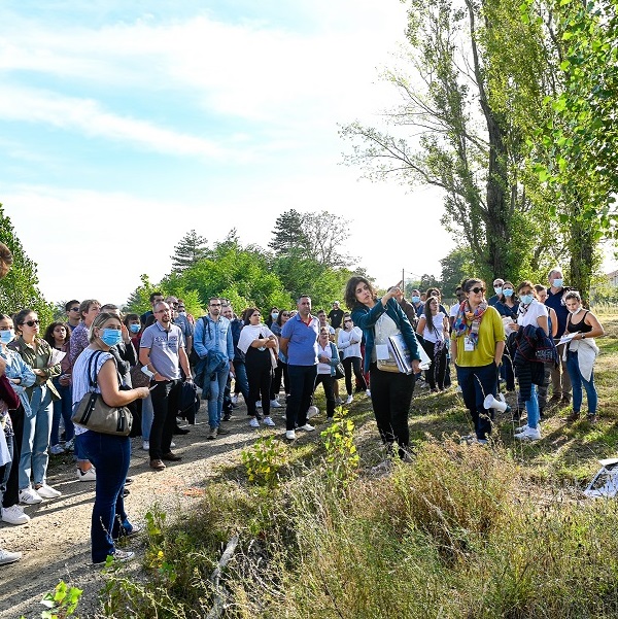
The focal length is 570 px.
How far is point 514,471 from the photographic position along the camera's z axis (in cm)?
411

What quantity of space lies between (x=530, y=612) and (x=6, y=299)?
10.0 m

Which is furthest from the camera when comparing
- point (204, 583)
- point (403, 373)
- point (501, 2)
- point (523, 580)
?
point (501, 2)

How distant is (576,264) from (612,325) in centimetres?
621

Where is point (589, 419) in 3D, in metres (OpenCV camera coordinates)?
(3.71, 1.46, 7.53)

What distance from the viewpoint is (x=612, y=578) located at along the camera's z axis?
2801mm

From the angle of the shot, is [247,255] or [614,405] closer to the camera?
[614,405]

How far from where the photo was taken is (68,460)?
303 inches

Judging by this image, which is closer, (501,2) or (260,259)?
(501,2)

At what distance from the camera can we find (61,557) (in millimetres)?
4645

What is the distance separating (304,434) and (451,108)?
1758cm

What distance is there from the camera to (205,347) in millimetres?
8734

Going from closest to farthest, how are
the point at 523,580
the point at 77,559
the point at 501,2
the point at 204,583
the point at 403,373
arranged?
the point at 523,580 < the point at 204,583 < the point at 77,559 < the point at 403,373 < the point at 501,2

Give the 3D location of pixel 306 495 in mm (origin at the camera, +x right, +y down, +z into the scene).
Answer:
(-19, 1396, 4270)

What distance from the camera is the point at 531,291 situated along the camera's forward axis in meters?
8.55

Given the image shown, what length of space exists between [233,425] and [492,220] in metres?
14.9

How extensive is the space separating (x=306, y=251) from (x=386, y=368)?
32.8 m

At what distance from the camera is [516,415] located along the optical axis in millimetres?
7957

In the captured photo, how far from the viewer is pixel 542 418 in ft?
26.3

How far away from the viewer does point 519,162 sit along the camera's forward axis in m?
19.9

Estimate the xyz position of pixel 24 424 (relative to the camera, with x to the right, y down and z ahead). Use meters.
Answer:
(-2.91, 1.18, 5.83)

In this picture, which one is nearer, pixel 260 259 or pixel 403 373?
pixel 403 373

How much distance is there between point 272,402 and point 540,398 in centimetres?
570
